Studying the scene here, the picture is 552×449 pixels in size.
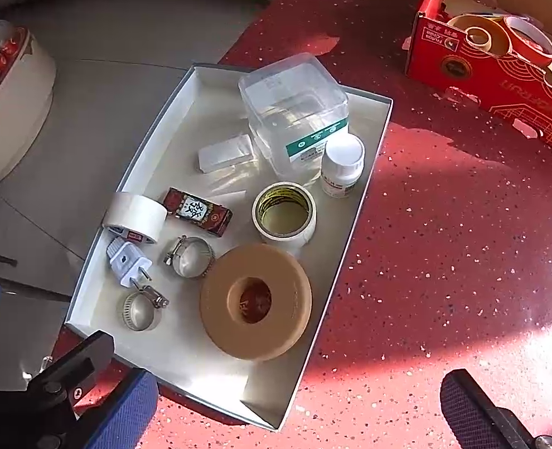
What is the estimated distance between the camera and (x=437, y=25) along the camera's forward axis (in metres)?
0.246

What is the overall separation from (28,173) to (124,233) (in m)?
1.245

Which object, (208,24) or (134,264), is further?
(208,24)

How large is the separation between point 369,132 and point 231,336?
0.216 m

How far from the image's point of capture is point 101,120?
1.145m

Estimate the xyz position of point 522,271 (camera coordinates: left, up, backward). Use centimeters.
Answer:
(-21.8, -3.5, -24.7)

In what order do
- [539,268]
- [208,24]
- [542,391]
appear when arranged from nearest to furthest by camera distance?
1. [542,391]
2. [539,268]
3. [208,24]

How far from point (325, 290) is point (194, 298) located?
0.360ft

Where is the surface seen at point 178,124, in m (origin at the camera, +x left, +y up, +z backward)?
(0.103, 0.108, -0.345)

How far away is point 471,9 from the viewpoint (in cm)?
36.1

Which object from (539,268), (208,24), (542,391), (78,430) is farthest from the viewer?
(208,24)

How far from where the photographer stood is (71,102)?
1.228m

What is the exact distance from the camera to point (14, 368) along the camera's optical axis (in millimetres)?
880

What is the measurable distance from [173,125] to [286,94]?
0.492 ft

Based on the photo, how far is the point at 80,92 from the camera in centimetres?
123.7

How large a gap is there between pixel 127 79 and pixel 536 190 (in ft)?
4.487

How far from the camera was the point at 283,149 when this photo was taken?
0.824 feet

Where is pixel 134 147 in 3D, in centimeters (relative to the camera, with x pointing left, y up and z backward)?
(46.9, 26.6, -106.2)

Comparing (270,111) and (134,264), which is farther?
(134,264)

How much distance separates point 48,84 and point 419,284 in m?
1.577

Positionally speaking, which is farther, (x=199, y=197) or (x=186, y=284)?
(x=199, y=197)

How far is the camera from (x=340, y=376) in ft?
0.805

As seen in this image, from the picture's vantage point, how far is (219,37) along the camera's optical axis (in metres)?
1.179
